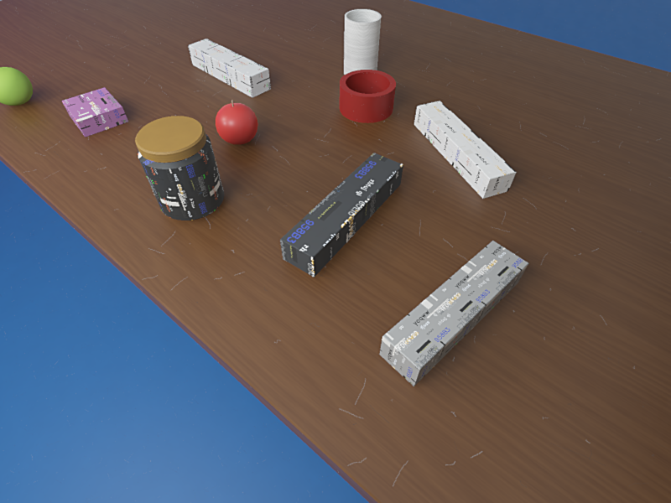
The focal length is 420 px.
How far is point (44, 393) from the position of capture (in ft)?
4.075

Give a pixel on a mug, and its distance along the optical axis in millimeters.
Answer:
(361, 39), 758 millimeters

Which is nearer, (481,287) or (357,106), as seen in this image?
(481,287)

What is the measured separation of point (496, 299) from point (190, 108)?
24.07 inches

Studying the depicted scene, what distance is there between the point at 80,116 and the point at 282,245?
0.448m

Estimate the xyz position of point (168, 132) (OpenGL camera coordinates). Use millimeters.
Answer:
(-203, 144, -504)

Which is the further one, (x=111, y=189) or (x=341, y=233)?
(x=111, y=189)

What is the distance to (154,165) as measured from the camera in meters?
0.491

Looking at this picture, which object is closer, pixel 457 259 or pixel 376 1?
pixel 457 259

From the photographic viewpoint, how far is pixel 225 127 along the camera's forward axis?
0.634 m

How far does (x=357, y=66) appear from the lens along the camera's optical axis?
31.33 inches

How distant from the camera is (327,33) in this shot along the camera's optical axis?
3.156 feet

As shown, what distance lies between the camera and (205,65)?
0.827 meters

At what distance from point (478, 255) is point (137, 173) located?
50.1cm

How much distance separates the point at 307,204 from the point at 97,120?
397 millimetres

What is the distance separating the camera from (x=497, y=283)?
444 mm

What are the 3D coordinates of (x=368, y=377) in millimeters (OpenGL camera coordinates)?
(33, -126, -416)

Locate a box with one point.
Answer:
(451, 312)

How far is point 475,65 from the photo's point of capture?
0.857 m
